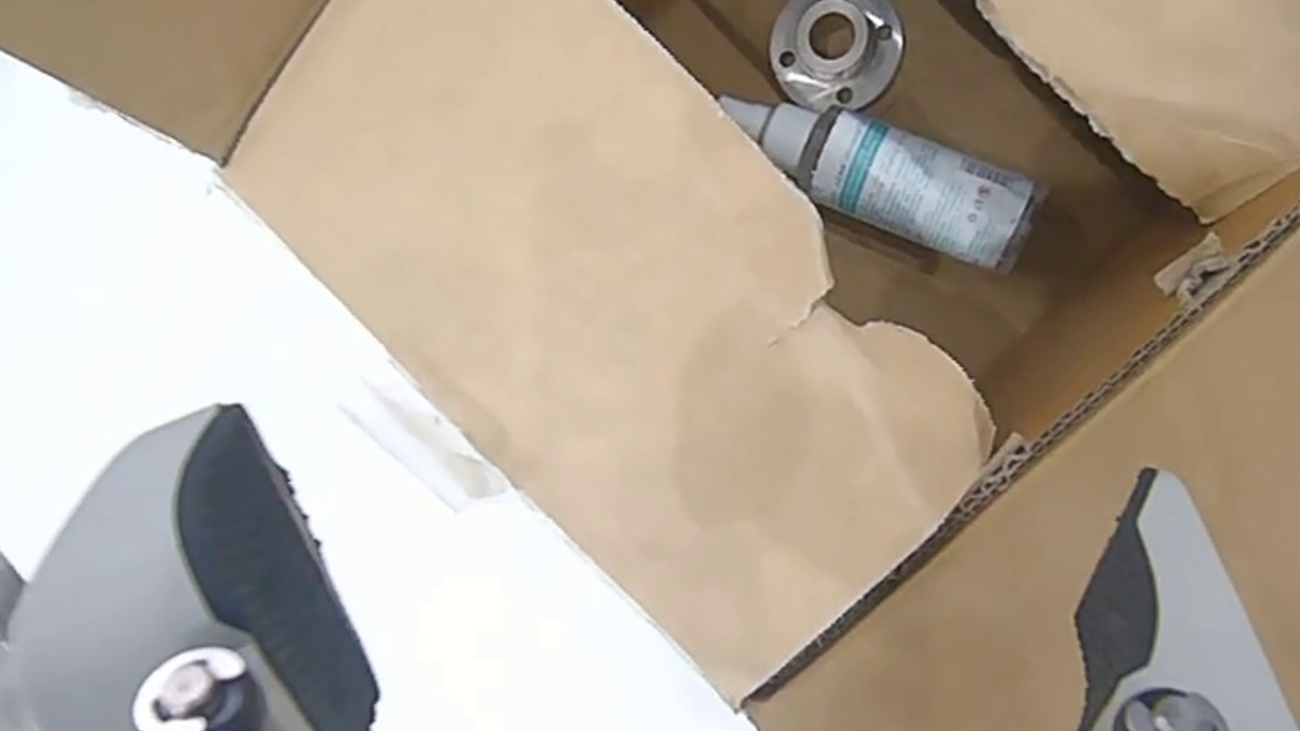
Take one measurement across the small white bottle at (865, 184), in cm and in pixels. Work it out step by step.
Real span ≈ 3.8 cm
Edges: (853, 218), (888, 125)
Span in the image = √((888 - 853)² + (218 - 125)²) = 99 px
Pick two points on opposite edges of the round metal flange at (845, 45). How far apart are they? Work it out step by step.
Real span ≈ 5.7 cm
Edges: (770, 45), (903, 45)
Span in the image = 903 - 770 = 133 px
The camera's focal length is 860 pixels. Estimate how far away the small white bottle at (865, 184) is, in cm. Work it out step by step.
Depth = focal length · real span / span in the image = 860 · 3.8 / 99 = 33.0 cm
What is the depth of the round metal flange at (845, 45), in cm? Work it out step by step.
Depth = focal length · real span / span in the image = 860 · 5.7 / 133 = 36.9 cm
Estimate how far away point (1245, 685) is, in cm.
9.1
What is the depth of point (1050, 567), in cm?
21.8
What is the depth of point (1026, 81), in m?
0.36
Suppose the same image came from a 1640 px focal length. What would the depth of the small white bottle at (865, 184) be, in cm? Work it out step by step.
Depth = focal length · real span / span in the image = 1640 · 3.8 / 99 = 62.9 cm
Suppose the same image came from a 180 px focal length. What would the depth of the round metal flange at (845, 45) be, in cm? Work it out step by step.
Depth = focal length · real span / span in the image = 180 · 5.7 / 133 = 7.7 cm
